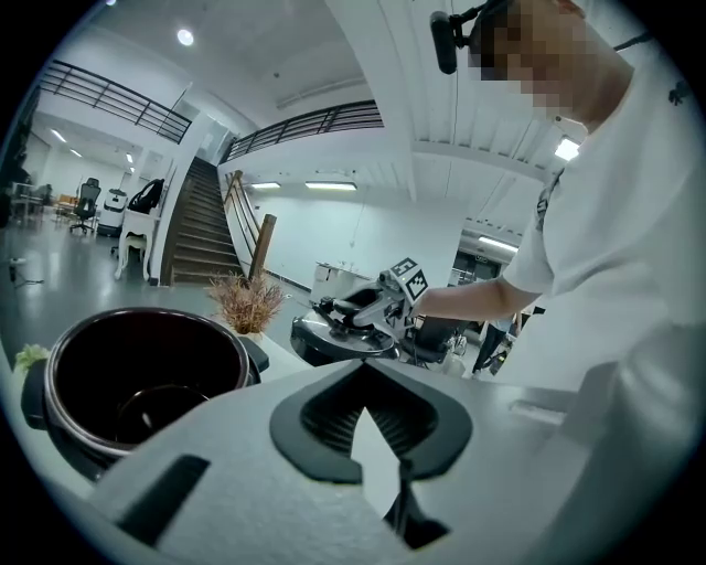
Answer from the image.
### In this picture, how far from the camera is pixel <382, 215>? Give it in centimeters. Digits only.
314.1

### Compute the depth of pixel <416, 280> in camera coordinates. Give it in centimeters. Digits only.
33.7

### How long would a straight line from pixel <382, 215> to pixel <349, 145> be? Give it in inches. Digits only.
55.8

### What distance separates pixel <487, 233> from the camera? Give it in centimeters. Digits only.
309.1

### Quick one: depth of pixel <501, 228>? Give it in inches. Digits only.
113.2

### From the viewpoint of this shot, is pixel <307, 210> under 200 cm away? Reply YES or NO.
NO.

